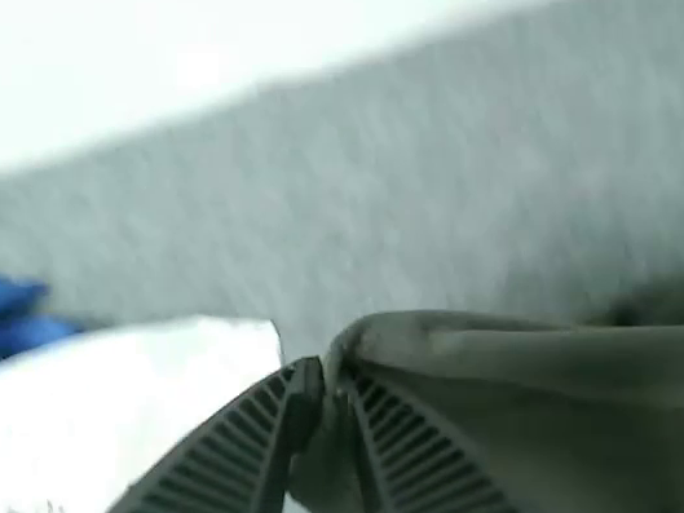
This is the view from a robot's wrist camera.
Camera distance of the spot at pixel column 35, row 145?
Estimated at 17.2 inches.
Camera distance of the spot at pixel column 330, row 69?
Estimated at 16.5 inches.
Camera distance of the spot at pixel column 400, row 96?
Estimated at 15.9 inches.
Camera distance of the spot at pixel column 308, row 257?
Estimated at 15.0 inches.
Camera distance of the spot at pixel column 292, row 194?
Estimated at 15.7 inches.
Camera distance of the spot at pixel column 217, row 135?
Estimated at 16.5 inches.
